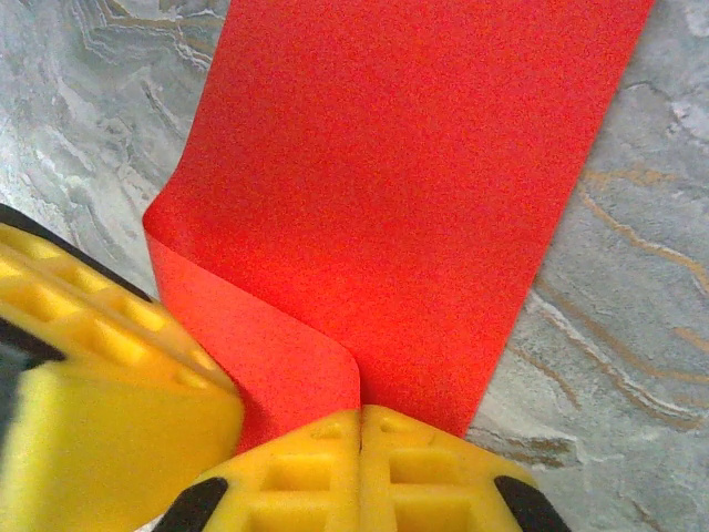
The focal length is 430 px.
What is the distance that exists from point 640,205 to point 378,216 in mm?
50

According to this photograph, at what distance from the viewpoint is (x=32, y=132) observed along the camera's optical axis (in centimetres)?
15.6

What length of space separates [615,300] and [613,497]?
0.115ft

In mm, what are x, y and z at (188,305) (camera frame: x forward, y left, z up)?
(102, 40, -9)

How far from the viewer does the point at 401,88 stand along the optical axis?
0.311 feet

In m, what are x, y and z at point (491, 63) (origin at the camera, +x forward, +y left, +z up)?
(0.087, -0.027, 0.041)

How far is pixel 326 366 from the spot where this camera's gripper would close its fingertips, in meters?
0.016

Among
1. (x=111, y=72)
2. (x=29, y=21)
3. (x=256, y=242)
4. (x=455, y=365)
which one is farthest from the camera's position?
(x=29, y=21)

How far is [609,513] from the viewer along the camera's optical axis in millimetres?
77

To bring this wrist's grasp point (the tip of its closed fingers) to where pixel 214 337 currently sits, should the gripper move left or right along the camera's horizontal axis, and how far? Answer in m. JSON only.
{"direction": "left", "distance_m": 0.033}

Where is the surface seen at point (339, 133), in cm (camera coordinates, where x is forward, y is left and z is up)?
(10.1, 0.4, 3.1)

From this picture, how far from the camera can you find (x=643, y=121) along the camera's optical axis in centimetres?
7.6

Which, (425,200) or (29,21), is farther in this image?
(29,21)

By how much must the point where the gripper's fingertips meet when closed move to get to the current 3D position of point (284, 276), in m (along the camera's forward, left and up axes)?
(0.013, 0.019, 0.033)

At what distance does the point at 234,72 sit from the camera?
11.5 centimetres

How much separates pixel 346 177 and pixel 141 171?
0.071 meters

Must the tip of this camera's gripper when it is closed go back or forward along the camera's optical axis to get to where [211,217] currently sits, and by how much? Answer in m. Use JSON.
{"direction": "forward", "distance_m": 0.024}

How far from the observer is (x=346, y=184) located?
100 millimetres

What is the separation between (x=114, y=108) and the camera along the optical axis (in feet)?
0.448

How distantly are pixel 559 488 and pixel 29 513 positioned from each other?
0.278 feet

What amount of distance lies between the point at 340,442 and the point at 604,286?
2.16 inches

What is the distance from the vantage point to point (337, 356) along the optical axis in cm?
9.6

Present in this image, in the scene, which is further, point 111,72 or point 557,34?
point 111,72

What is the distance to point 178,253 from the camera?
121 mm

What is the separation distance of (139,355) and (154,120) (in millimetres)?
83

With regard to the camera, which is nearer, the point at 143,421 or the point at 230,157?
the point at 143,421

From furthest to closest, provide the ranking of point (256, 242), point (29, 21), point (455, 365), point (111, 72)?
point (29, 21), point (111, 72), point (256, 242), point (455, 365)
